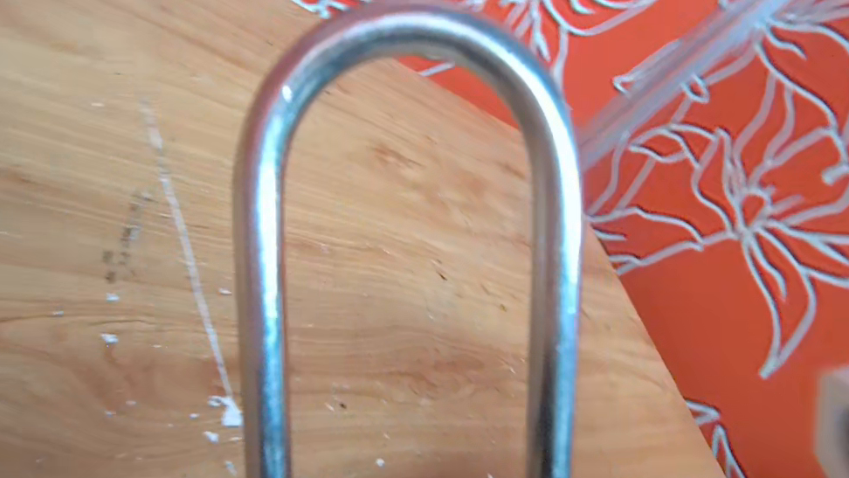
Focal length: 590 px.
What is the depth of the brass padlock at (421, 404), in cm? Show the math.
Physical span ≈ 4.5 cm
Opposite edges: (243, 404), (573, 404)
Span in pixels = 573 − 243 = 330 px
Depth = focal length × physical span ÷ span in pixels = 590 × 4.5 ÷ 330 = 8.0 cm
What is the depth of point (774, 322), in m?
0.660
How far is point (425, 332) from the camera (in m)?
0.384
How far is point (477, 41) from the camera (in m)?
0.072
